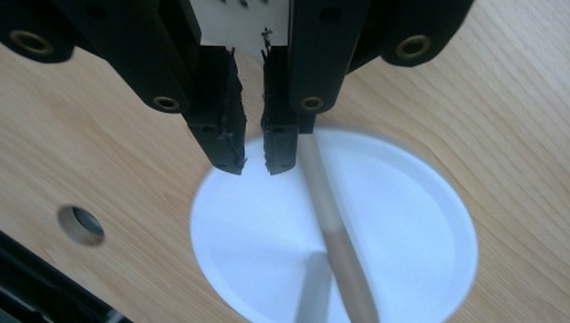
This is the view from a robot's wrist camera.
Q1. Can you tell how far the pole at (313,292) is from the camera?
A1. 0.186 metres

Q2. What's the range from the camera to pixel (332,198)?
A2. 0.191 metres

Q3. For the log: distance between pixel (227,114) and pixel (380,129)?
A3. 0.120 metres

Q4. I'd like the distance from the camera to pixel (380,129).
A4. 0.177 metres

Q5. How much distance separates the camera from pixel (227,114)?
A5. 0.082 metres

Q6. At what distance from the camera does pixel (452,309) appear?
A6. 0.211 metres

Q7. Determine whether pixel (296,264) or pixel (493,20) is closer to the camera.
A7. pixel (493,20)

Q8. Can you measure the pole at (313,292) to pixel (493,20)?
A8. 0.180 metres

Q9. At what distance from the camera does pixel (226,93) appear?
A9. 0.080 metres

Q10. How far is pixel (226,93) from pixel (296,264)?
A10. 0.178 metres

